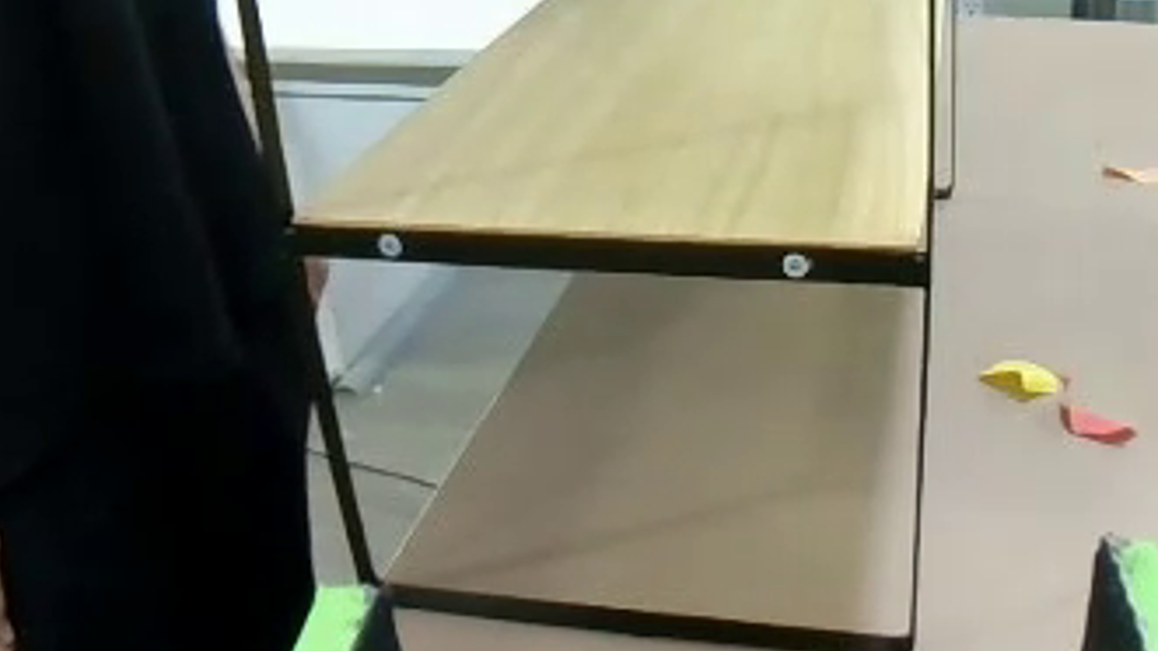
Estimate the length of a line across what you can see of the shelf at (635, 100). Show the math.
Real size ≈ 19.4 cm
Endpoints: (430, 91), (934, 114)
Apparent size = sqrt((934 - 430)^2 + (114 - 91)^2) = 505 px
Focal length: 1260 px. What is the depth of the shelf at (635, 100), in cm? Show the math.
Depth = focal length * real size / apparent size = 1260 * 19.4 / 505 = 48.4 cm
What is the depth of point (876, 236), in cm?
35.6
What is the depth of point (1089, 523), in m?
0.478
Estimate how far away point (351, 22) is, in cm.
132.2
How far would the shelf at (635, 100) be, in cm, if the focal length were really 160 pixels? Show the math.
Depth = focal length * real size / apparent size = 160 * 19.4 / 505 = 6.1 cm
